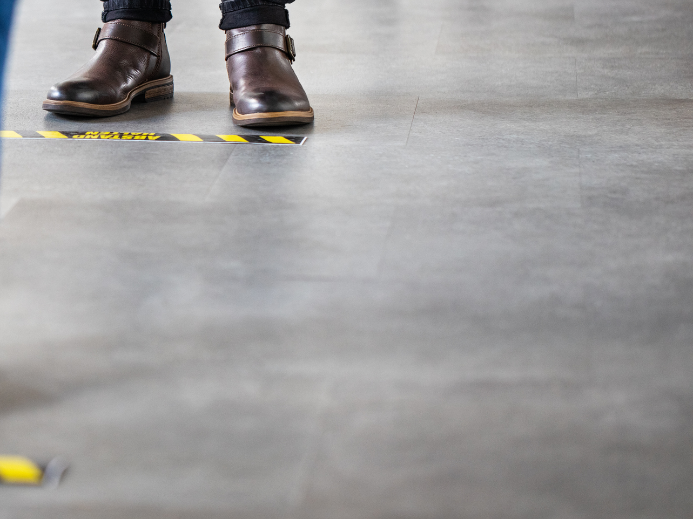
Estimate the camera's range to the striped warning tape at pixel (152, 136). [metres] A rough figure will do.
2.7 metres
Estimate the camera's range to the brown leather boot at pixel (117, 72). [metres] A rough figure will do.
2.8 metres
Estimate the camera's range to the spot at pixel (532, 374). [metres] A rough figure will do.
1.9 metres
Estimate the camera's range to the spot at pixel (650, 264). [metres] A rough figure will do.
2.2 metres
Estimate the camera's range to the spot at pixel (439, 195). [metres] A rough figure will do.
2.4 metres
